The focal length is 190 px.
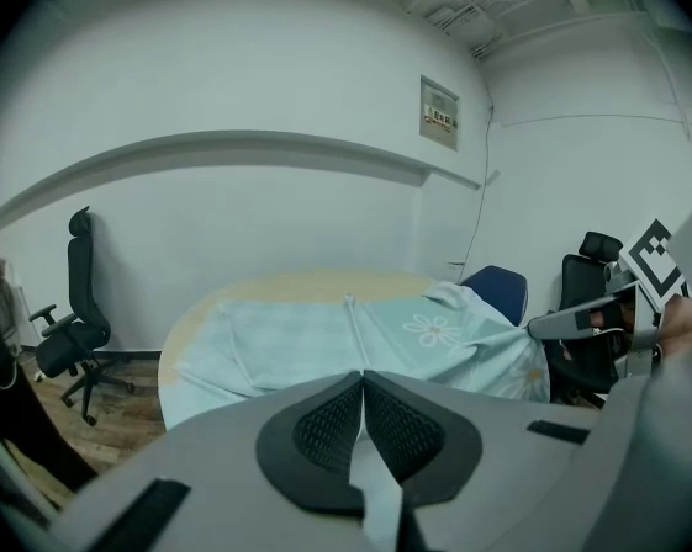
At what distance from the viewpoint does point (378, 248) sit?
1.401 meters

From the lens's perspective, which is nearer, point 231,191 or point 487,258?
point 231,191

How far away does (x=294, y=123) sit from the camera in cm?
83.3

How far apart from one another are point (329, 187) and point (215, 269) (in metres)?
0.888

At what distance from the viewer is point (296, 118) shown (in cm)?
82.8

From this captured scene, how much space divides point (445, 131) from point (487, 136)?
0.642 metres

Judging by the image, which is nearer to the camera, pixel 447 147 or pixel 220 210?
pixel 220 210

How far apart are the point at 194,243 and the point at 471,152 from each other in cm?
222.1

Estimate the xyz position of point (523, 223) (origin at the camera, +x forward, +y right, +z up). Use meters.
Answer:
(1.148, 1.459, 0.454)

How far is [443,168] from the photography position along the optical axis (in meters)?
1.224

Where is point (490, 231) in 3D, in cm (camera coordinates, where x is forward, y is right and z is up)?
(139.6, 129.3, 42.1)

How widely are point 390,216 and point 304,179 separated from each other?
0.676 meters

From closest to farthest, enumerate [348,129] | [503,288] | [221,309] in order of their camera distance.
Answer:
[221,309] → [503,288] → [348,129]

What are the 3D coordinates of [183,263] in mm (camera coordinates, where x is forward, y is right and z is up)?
(947, -1001, 89)

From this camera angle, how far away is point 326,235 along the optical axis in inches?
48.60

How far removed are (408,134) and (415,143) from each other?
0.074 metres

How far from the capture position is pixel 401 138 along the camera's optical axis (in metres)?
1.056

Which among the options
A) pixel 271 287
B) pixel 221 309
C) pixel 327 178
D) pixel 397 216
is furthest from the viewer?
pixel 397 216

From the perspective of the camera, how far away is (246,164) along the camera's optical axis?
93.4cm

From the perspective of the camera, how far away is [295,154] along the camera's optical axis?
3.330 feet

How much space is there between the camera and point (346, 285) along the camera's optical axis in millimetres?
693

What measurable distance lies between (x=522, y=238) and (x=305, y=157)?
1758mm

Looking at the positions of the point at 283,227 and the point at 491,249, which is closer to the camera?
the point at 283,227
